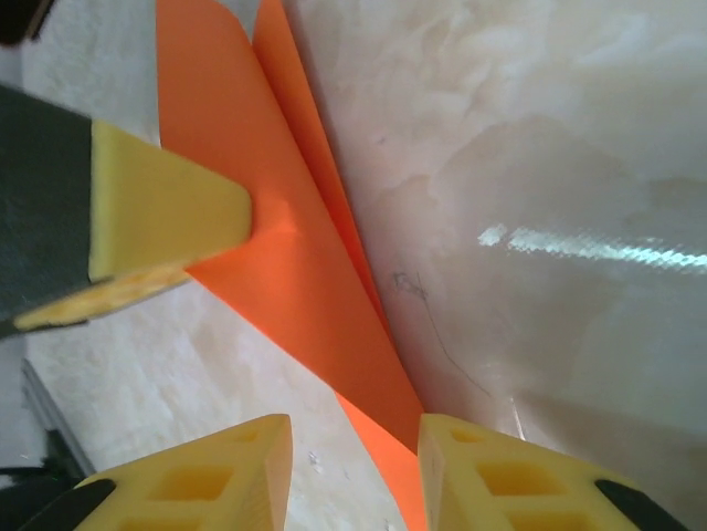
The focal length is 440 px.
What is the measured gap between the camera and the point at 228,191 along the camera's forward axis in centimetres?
11.2

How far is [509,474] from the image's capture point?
0.070 meters

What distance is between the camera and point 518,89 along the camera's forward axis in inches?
4.02

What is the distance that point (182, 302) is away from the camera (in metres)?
0.235

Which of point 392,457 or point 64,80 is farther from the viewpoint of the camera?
point 64,80

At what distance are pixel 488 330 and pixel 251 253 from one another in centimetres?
6.5

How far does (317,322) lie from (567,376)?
61 mm

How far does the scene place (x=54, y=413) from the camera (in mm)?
474

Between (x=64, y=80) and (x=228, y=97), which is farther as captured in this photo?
(x=64, y=80)

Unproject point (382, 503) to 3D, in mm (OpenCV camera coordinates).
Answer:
(9, 74, 136)

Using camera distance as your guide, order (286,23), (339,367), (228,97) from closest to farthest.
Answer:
(339,367)
(228,97)
(286,23)

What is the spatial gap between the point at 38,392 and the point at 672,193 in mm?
669

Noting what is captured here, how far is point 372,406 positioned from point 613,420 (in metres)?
0.055

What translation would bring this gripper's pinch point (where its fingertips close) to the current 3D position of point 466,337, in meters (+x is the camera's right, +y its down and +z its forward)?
(0.029, -0.018, 0.021)

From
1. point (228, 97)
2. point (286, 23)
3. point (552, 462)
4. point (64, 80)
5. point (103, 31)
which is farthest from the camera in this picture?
point (64, 80)

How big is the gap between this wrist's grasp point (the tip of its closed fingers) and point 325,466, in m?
0.072

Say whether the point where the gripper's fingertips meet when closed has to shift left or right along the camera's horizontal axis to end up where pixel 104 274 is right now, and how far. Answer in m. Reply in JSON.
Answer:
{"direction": "left", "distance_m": 0.051}

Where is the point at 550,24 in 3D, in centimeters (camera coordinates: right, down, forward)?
(4.4, -5.5, 9.6)

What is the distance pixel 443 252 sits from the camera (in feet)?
0.387

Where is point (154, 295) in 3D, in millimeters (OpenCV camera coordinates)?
(-121, 16, 263)

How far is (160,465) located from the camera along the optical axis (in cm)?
6.8

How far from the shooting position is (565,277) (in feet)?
0.315

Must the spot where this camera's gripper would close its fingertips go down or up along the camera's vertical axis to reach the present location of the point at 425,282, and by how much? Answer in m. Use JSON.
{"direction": "up", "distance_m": 0.032}

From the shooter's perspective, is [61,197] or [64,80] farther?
[64,80]

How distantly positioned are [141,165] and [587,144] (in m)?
0.095

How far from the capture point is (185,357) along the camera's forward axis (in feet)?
0.770
